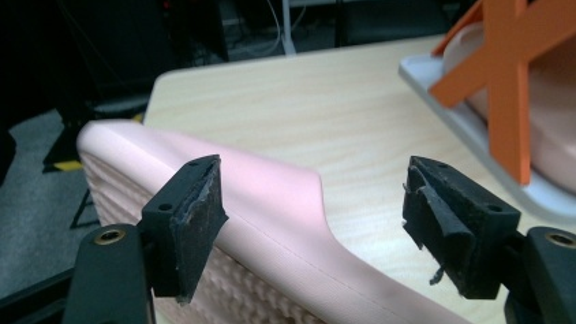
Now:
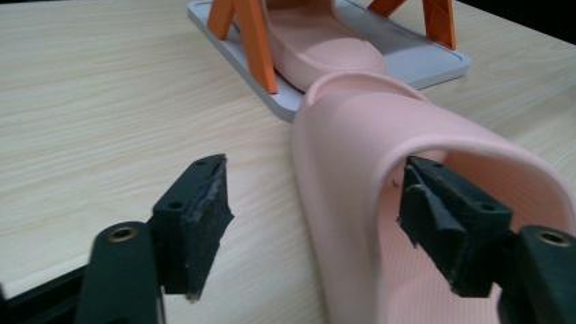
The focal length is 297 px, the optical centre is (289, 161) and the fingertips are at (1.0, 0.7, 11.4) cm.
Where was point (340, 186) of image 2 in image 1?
out of view
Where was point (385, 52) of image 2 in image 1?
out of view
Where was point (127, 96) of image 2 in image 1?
[365, 164]
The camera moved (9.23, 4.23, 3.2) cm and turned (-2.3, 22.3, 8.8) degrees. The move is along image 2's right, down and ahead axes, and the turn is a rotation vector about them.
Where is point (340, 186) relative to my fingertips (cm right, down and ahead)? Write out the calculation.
Same point in image 1: out of view, so can't triangulate
Estimated depth: about 10.6 cm
Right of the camera = (x - centre x) * depth / focal length = (340 - 289) * 10.6 / 297 = 1.8 cm
Down from the camera = (y - centre y) * depth / focal length = (186 - 161) * 10.6 / 297 = 0.9 cm
Offset = (right, down, depth) - fingertips = (1.8, 0.9, 10.6) - (1.0, 0.7, 11.4) = (0.8, 0.2, -0.8) cm
Between the fingers? yes
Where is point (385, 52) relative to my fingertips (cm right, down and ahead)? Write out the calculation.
Same point in image 1: out of view, so can't triangulate
Estimated depth: about 32.3 cm
Right of the camera = (x - centre x) * depth / focal length = (385 - 289) * 32.3 / 297 = 10.4 cm
Down from the camera = (y - centre y) * depth / focal length = (52 - 161) * 32.3 / 297 = -11.9 cm
Offset = (right, down, depth) - fingertips = (10.4, -11.9, 32.3) - (1.0, 0.7, 11.4) = (9.4, -12.6, 20.9) cm
Between the fingers? no
